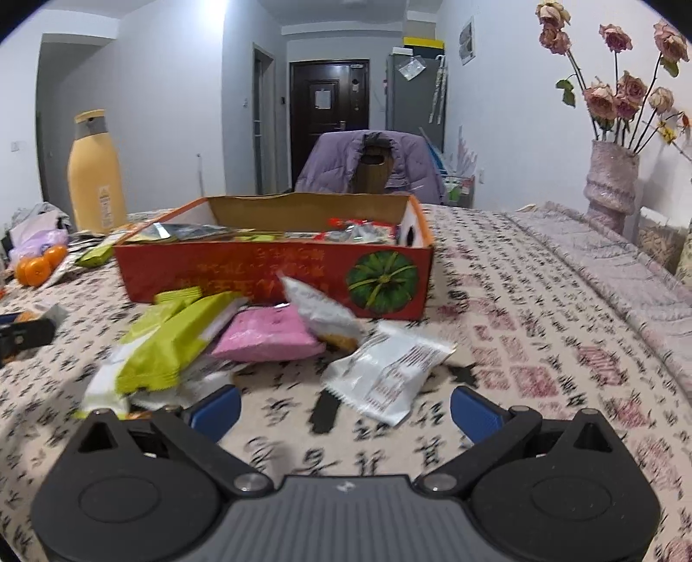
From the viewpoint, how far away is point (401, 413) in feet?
0.626

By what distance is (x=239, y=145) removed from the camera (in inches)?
108.76

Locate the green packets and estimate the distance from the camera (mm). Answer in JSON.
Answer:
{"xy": [169, 346], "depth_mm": 169}

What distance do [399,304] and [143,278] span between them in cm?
26.3

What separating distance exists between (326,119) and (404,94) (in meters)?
1.969

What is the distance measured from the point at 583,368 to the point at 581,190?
89.1 centimetres

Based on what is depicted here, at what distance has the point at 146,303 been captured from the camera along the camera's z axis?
0.311 meters

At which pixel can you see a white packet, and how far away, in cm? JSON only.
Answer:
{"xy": [389, 372], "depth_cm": 20.0}

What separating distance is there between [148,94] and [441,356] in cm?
341.2

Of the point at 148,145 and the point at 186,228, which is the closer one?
the point at 186,228

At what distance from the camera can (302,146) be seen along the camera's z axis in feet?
14.185

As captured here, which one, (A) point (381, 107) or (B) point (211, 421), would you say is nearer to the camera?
(B) point (211, 421)

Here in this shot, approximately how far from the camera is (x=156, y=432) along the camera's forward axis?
2.82 inches

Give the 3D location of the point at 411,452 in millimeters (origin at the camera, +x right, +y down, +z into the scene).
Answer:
(37, 79, 168)

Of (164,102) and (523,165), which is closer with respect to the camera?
(523,165)

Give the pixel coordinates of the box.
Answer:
(273, 279)

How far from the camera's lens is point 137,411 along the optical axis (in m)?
0.164

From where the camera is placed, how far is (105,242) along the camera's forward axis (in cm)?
45.8

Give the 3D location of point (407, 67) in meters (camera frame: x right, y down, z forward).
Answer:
(0.565, -2.296, 2.336)

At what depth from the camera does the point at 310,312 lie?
0.213 metres
